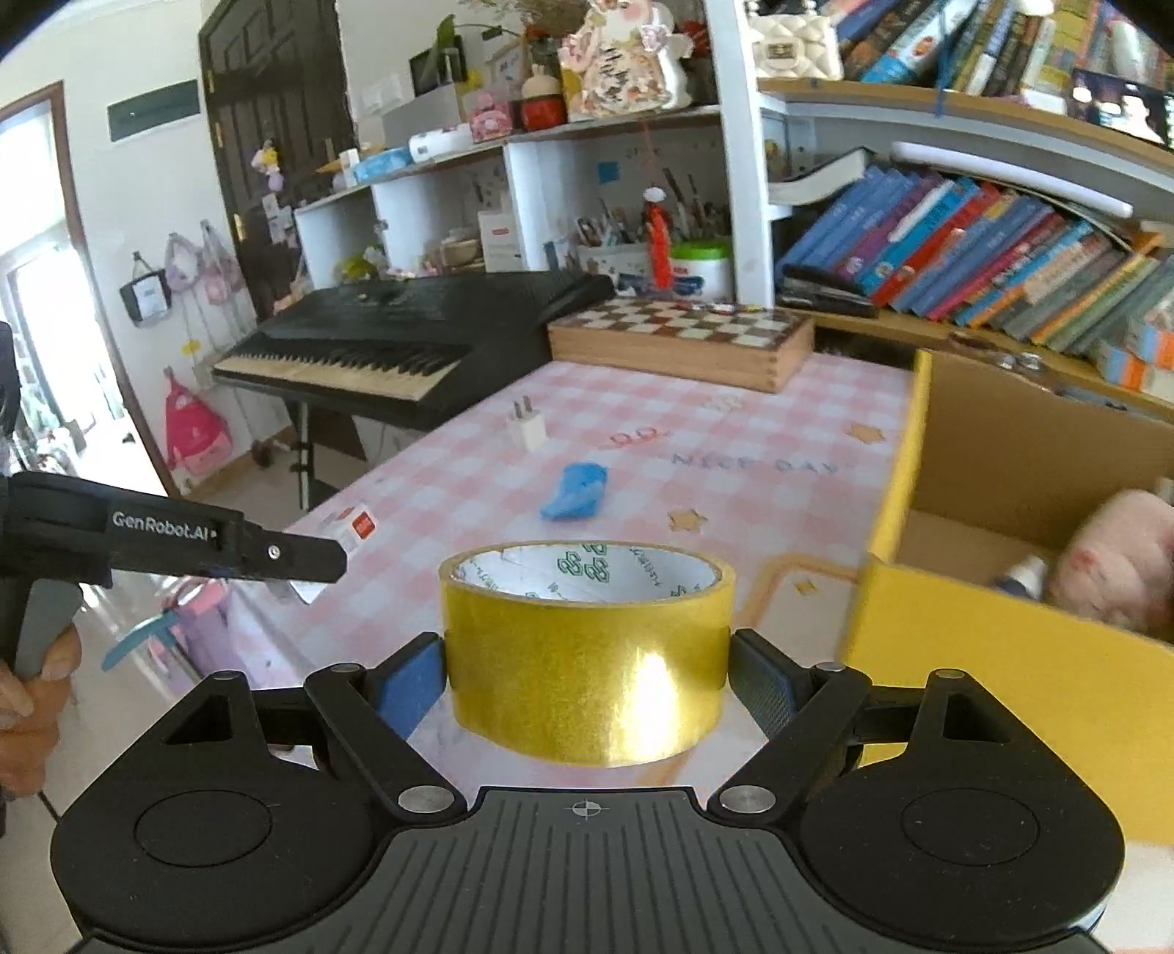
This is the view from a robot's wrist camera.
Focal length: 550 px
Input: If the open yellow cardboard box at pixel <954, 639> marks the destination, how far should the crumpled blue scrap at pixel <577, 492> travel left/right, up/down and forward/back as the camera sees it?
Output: Right: 125 mm, down: 52 mm, back: 241 mm.
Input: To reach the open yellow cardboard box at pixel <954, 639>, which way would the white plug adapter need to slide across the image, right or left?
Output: Right.
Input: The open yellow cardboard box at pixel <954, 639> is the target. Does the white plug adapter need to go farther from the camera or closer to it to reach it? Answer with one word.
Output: Closer.
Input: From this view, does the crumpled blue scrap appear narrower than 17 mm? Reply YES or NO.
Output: NO.
